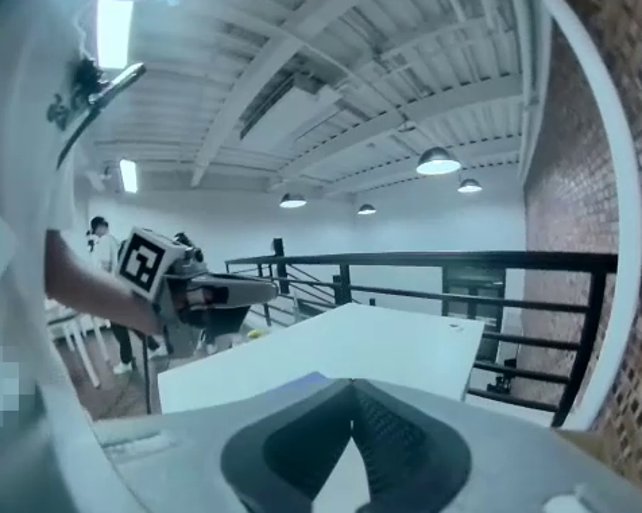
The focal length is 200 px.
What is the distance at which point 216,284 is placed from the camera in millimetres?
250

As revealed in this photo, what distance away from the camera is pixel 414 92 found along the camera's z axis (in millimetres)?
2152

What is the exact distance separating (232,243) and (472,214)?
6.260m

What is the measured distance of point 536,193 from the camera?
2.317 meters

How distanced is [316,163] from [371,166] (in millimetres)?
1812

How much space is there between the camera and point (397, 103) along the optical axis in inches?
95.57

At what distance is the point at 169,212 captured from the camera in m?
3.970

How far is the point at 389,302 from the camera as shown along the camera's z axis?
5985mm

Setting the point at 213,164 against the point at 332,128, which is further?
the point at 213,164

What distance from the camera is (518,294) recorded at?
13.268 feet

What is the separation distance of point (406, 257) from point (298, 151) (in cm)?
375.5

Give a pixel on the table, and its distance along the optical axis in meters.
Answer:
[366,337], 0.584 meters

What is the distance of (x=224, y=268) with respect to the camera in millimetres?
4689

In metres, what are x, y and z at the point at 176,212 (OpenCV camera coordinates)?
(-3.123, -0.992, 4.058)

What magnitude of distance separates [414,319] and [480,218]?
5637 millimetres

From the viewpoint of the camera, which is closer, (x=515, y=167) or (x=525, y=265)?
(x=525, y=265)

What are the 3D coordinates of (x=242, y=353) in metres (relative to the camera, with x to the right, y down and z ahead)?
(-0.239, 0.278, 0.556)

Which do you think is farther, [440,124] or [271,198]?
[271,198]
